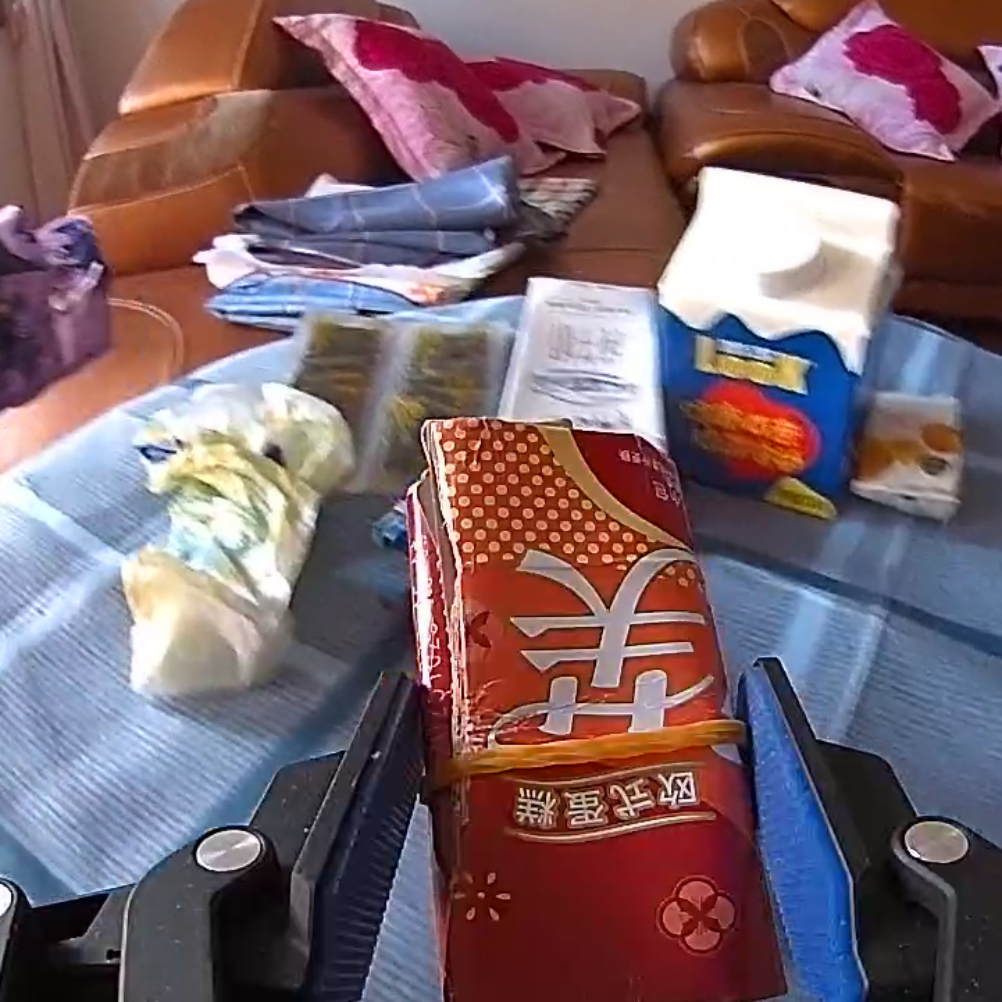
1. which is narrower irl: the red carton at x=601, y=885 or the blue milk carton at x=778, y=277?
The red carton.
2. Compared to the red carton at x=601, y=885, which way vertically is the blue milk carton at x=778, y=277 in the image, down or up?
Up.
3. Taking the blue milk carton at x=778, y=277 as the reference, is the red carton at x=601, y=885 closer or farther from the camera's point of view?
Closer.
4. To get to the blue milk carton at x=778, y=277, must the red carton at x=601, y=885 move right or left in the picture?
Right.
